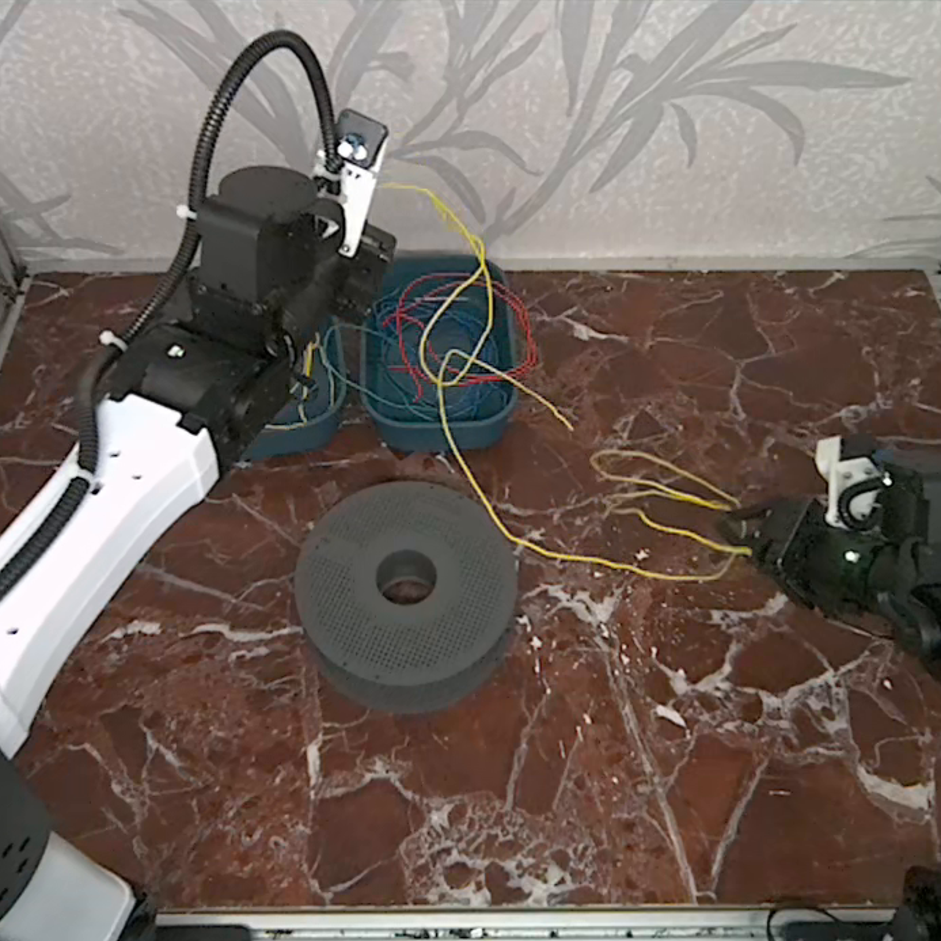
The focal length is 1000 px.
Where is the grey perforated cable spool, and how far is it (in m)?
(406, 589), 0.959 m
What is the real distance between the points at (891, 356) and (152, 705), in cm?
87.9
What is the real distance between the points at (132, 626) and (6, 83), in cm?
59.3
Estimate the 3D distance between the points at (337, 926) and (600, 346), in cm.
64.8
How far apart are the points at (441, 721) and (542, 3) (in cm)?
70.3
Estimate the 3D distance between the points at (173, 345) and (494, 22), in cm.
61.6
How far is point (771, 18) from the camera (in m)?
1.03
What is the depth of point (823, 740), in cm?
87.6
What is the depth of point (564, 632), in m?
0.94
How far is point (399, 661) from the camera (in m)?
0.85
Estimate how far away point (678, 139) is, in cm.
115.1
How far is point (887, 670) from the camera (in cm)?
91.7
